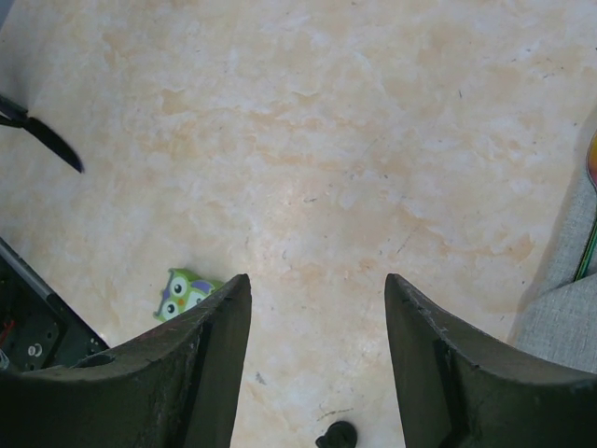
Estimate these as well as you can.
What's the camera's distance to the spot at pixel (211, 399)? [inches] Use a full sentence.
The camera sees the spot at pixel (211, 399) at a depth of 3.8 inches.

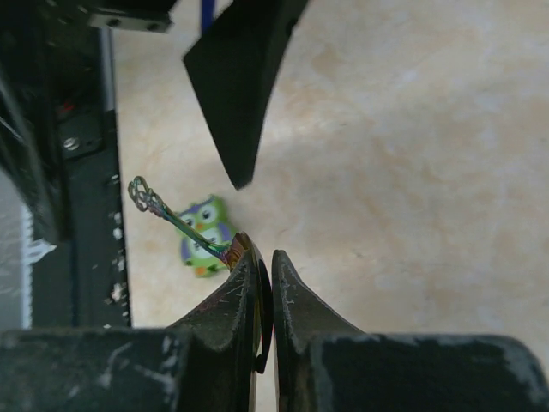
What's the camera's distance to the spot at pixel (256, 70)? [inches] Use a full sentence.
The camera sees the spot at pixel (256, 70) at a depth of 6.5 inches.

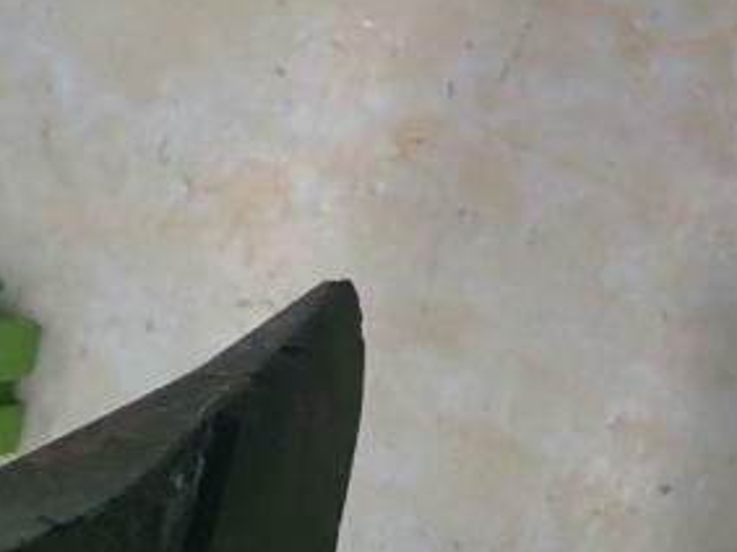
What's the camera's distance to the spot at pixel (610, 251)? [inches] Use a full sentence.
The camera sees the spot at pixel (610, 251) at a depth of 10.3 inches.

